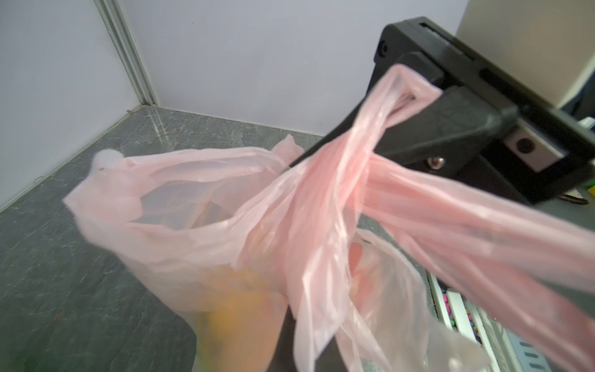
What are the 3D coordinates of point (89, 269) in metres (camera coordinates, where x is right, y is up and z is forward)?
(-0.299, -0.112, 0.312)

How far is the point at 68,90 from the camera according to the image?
0.451 meters

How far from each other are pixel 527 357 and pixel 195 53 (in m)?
0.823

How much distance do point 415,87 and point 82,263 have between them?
1.475ft

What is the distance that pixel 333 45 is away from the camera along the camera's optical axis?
487 millimetres

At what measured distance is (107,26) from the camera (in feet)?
1.648

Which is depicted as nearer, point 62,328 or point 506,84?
point 506,84

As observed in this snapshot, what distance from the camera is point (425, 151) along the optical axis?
0.067m

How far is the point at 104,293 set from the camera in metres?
0.293

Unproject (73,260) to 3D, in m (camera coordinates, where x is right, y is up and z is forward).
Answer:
(-0.327, -0.102, 0.317)

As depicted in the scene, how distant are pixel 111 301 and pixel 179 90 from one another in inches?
20.35

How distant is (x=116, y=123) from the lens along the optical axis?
53.4cm

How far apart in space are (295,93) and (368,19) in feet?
0.718

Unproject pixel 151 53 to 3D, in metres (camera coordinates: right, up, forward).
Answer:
(-0.381, 0.325, 0.556)

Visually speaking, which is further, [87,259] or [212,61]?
[212,61]

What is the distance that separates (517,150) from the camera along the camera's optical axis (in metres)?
0.070

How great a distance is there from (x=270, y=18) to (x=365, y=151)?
0.540 m

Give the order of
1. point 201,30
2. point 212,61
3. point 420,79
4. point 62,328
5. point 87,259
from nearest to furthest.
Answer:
point 420,79, point 62,328, point 87,259, point 201,30, point 212,61

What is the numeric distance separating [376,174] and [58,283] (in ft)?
1.440

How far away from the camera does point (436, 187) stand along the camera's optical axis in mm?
55

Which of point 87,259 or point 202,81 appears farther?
point 202,81

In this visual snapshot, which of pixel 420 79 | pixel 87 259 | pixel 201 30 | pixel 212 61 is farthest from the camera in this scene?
pixel 212 61

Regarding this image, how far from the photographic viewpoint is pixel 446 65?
0.078 metres
